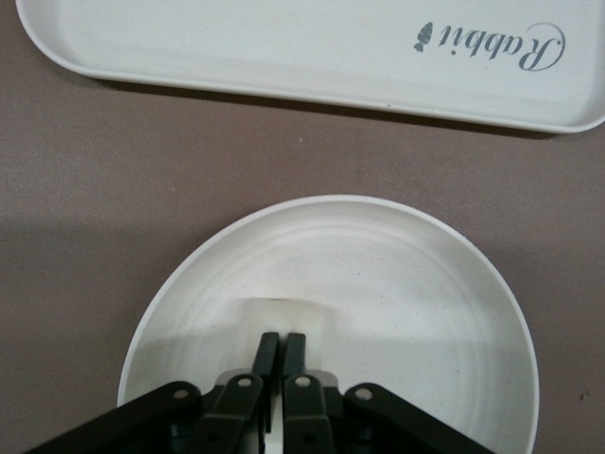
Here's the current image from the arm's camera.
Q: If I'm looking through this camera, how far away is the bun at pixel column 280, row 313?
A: I'd say 17.9 cm.
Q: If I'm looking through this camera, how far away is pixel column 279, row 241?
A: I'd say 17.7 cm.
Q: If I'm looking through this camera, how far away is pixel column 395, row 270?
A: I'd say 18.5 cm.
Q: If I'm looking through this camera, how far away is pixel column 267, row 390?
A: I'd say 13.3 cm.
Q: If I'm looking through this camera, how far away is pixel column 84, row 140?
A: I'd say 17.8 cm.
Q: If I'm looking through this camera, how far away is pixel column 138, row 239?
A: I'd say 18.2 cm.
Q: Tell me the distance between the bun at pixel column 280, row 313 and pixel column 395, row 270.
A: About 6.2 cm apart.
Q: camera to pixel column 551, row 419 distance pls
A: Estimated at 20.7 cm.
